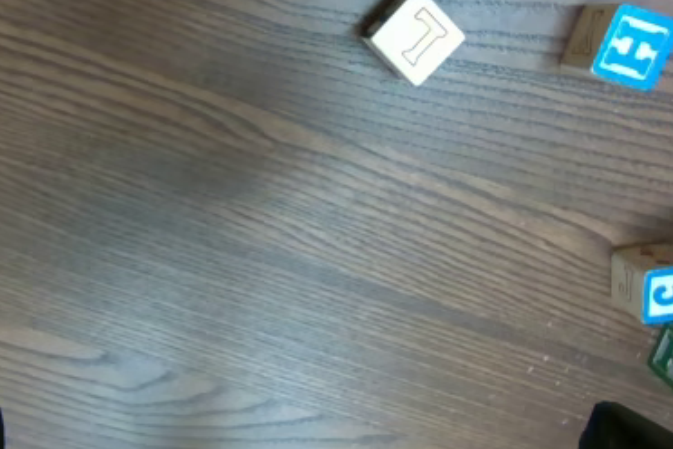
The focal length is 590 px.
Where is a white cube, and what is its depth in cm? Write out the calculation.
Location: (415, 37)
Endpoints: (387, 9), (441, 63)
Size in the image = √((441 − 387)² + (63 − 9)²) = 76 px
Physical size ≈ 3.3 cm
Distance from the camera = focal length × physical size ÷ size in the image = 590 × 3.3 ÷ 76 = 25.6 cm
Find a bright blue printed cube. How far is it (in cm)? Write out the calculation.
Location: (623, 37)
Endpoints: (611, 82), (632, 7)
Size in the image = √((632 − 611)² + (82 − 7)²) = 78 px
Physical size ≈ 3.1 cm
Distance from the camera = focal length × physical size ÷ size in the image = 590 × 3.1 ÷ 78 = 23.4 cm
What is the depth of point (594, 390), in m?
0.349
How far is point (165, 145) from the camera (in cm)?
30.1
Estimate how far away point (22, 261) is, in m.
0.323
